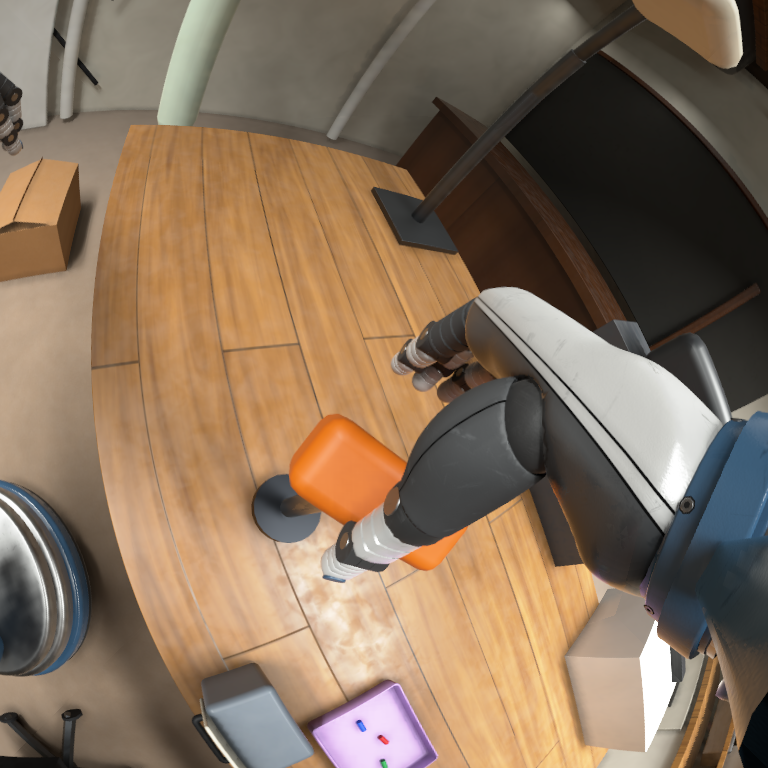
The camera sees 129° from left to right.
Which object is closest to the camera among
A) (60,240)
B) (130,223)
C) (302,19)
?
(130,223)

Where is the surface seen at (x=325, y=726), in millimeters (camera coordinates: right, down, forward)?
(-88, 515, 324)

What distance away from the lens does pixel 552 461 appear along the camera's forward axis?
85 millimetres

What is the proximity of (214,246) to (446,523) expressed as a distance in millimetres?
658

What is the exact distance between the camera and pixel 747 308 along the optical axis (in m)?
1.272

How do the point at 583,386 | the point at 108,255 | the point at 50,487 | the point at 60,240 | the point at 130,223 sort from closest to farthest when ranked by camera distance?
the point at 583,386 → the point at 108,255 → the point at 130,223 → the point at 50,487 → the point at 60,240

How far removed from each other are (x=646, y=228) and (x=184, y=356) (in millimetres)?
2749

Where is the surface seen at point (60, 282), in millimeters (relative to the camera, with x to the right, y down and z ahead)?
(-1365, -428, 938)

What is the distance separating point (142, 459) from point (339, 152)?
1077mm

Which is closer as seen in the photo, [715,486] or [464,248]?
[715,486]

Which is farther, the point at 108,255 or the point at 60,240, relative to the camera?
the point at 60,240

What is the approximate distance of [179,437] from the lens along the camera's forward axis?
421 mm

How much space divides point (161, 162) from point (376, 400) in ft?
2.501

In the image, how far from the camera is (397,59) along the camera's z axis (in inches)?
74.59

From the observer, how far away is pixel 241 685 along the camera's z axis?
0.266 meters

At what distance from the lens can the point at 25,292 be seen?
0.823 meters

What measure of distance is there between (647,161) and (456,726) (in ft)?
10.233

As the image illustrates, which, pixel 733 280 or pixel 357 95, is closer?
pixel 733 280

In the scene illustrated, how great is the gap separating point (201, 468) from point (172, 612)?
209 millimetres

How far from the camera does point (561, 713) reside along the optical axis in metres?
0.522

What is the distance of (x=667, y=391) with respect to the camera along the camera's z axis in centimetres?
6.3

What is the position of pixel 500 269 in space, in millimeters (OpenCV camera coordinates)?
(689, -678, 1869)

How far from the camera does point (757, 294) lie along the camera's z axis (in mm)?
1159
